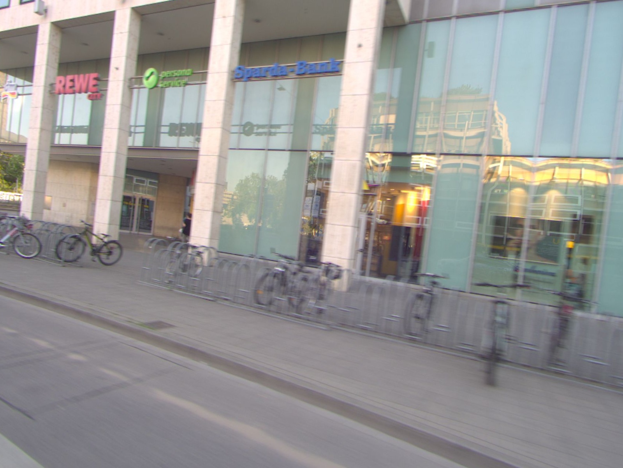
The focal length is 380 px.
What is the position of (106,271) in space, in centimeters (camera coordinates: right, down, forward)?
(-539, 96, 1028)

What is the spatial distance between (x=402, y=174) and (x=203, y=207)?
8.44 m

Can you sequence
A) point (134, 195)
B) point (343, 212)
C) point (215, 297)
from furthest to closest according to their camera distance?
point (134, 195) > point (343, 212) > point (215, 297)

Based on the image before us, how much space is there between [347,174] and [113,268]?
7.00m

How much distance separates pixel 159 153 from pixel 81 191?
10013mm

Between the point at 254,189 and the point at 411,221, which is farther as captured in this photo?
the point at 411,221

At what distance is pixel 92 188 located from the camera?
84.1 feet

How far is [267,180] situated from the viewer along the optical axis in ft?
53.2

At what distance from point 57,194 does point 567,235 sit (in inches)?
2037

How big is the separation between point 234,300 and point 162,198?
20.9m

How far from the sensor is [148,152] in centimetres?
1970

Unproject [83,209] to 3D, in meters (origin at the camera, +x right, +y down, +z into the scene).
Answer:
(-15.00, -1.55, 25.79)

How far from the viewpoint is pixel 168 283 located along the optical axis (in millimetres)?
9127

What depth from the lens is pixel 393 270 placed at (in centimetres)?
1655

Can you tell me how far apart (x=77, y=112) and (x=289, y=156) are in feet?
45.8

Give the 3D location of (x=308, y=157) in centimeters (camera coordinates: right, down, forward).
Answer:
(-10, -292, 1540)

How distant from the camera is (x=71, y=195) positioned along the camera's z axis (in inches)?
1033

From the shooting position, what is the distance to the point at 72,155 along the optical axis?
2262 centimetres

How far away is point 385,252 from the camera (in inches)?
658

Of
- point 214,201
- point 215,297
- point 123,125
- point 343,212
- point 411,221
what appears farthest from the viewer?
point 411,221

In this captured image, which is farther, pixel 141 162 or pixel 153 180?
pixel 153 180

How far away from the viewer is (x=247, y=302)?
8012mm
